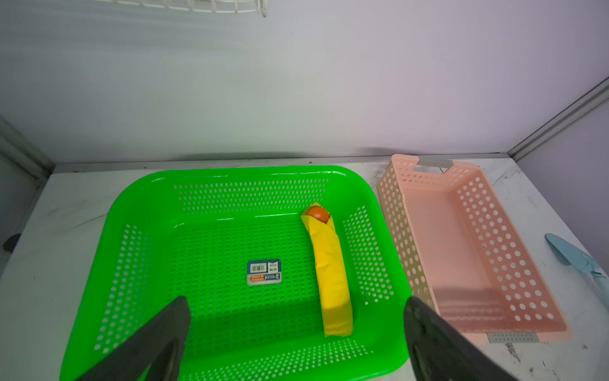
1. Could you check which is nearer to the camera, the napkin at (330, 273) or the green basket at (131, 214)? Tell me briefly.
The green basket is in front.
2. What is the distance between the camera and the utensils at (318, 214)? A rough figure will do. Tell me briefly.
Depth: 389mm.
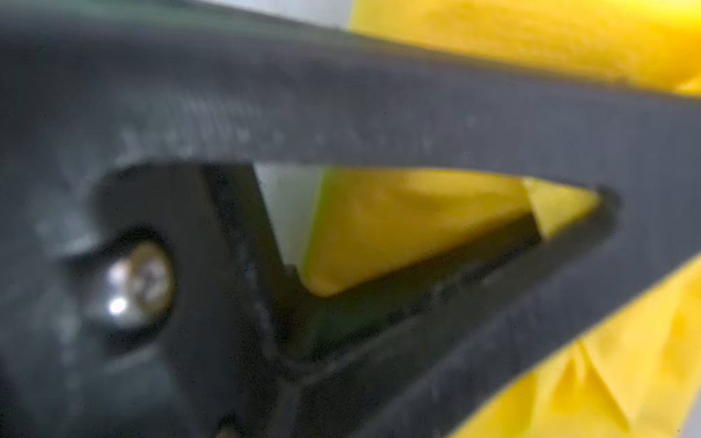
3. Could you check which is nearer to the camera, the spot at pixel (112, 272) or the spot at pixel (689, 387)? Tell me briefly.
The spot at pixel (112, 272) is in front.
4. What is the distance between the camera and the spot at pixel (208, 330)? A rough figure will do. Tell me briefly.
Depth: 51mm.
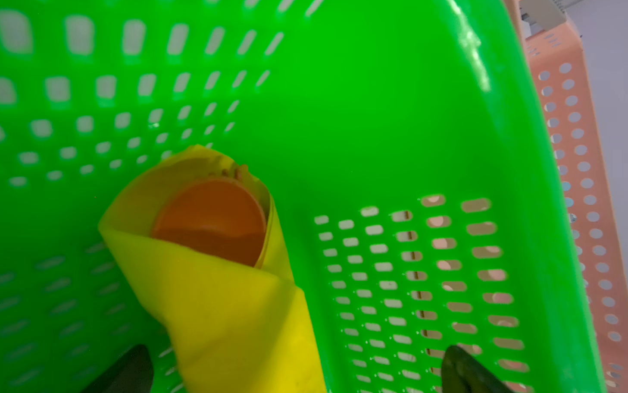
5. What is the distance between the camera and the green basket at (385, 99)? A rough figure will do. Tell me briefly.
Depth: 89mm.
